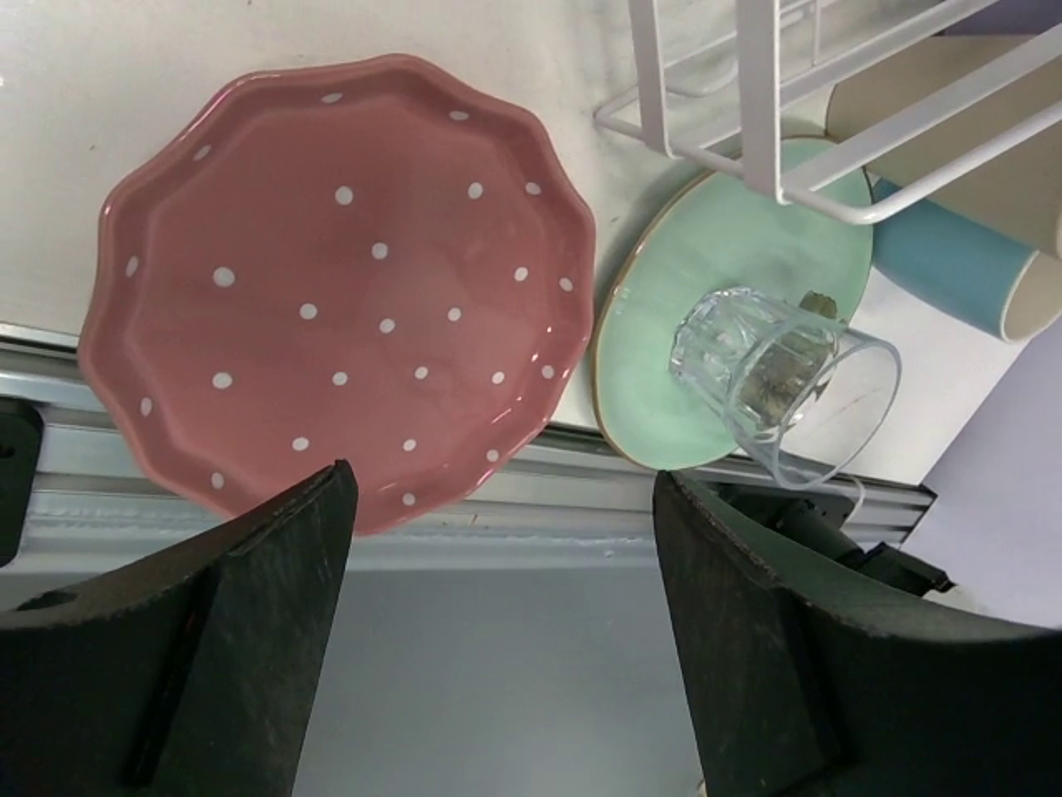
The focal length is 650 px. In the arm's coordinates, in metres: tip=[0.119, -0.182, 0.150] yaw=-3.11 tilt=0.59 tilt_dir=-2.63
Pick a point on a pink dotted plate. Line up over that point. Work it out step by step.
Pink dotted plate: at (344, 273)
Spot straight below the gripper: (332, 269)
Gap right in the picture ≈ 0.004 m
Gap up in the picture ≈ -0.002 m
Picture right, in the arm's axes = (cos(yaw), sin(yaw)) = (cos(-3.11), sin(-3.11)) = (-1.000, -0.032)
Picture up, in the arm's axes = (-sin(yaw), cos(yaw)) = (0.032, -1.000)
Move = gap right × picture right + gap up × picture up = 0.004 × (-1.000, -0.032) + (-0.002) × (0.032, -1.000) = (-0.004, 0.002) m
Goal = tip + move = (0.119, -0.182) + (-0.004, 0.002) = (0.115, -0.180) m
Distance to move = √((-0.004)² + 0.002²) = 0.004 m
Already lined up (within 0.02 m)? 0.004 < 0.02, so yes
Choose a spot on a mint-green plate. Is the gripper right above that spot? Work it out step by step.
Mint-green plate: at (720, 236)
Spot straight below the gripper: (332, 269)
Gap right in the picture ≈ 0.197 m
Gap up in the picture ≈ -0.022 m (measured in the arm's xy plane; from this camera angle, the point appears above the landing spot)
Picture right, in the arm's axes = (cos(yaw), sin(yaw)) = (cos(-3.11), sin(-3.11)) = (-1.000, -0.032)
Picture up, in the arm's axes = (-sin(yaw), cos(yaw)) = (0.032, -1.000)
Move = gap right × picture right + gap up × picture up = 0.197 × (-1.000, -0.032) + (-0.022) × (0.032, -1.000) = (-0.198, 0.016) m
Goal = tip + move = (0.119, -0.182) + (-0.198, 0.016) = (-0.079, -0.166) m
Distance to move = √((-0.198)² + 0.016²) = 0.199 m
Lined up (within 0.02 m)? 0.199 ≥ 0.02, so no
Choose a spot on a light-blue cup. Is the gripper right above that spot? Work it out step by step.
Light-blue cup: at (993, 283)
Spot straight below the gripper: (332, 269)
Gap right in the picture ≈ 0.303 m
Gap up in the picture ≈ -0.036 m
Picture right, in the arm's axes = (cos(yaw), sin(yaw)) = (cos(-3.11), sin(-3.11)) = (-1.000, -0.032)
Picture up, in the arm's axes = (-sin(yaw), cos(yaw)) = (0.032, -1.000)
Move = gap right × picture right + gap up × picture up = 0.303 × (-1.000, -0.032) + (-0.036) × (0.032, -1.000) = (-0.304, 0.026) m
Goal = tip + move = (0.119, -0.182) + (-0.304, 0.026) = (-0.185, -0.156) m
Distance to move = √((-0.304)² + 0.026²) = 0.305 m
Lined up (within 0.02 m)? 0.305 ≥ 0.02, so no
